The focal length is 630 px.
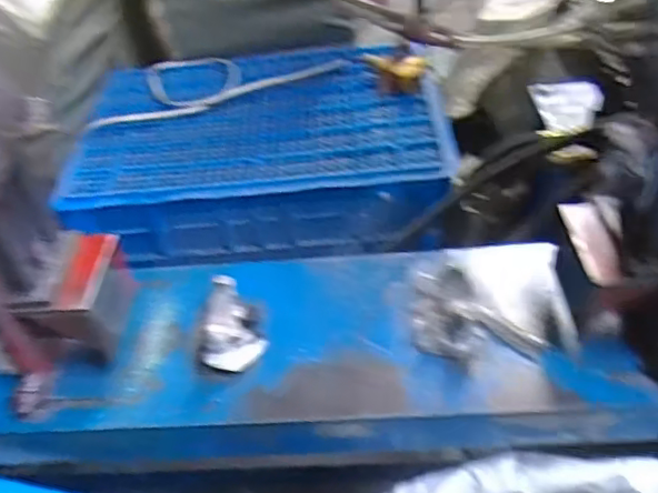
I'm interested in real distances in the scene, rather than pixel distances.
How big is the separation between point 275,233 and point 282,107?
0.797ft

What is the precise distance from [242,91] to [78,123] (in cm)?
29.5

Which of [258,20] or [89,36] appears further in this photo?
[258,20]

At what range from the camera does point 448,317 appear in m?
0.58

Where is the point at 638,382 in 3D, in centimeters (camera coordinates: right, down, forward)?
(26.1, 11.5, 53.4)

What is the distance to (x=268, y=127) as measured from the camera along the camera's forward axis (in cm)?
110.1

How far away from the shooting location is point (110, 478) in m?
0.98

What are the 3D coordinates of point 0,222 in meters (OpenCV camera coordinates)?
(-0.250, -0.018, 0.482)

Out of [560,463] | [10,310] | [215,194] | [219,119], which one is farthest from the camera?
[219,119]

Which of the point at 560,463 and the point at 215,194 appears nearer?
the point at 560,463

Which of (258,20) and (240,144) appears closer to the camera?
(240,144)

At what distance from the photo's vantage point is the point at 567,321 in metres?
0.58

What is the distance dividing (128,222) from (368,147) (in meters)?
0.41

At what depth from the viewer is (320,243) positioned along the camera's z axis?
1.07m

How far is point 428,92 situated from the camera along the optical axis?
1.12 meters

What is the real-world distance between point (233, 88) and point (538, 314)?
0.78 m

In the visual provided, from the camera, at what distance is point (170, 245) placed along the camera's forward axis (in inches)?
43.07

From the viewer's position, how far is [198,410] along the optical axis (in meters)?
0.56

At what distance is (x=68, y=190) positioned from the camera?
97.6 centimetres

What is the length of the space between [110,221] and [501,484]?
720mm

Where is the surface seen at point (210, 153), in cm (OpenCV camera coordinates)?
(-19.7, -15.5, 105.8)

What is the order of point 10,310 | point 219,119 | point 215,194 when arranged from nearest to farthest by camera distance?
point 10,310, point 215,194, point 219,119

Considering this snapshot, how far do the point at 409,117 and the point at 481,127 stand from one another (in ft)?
1.05
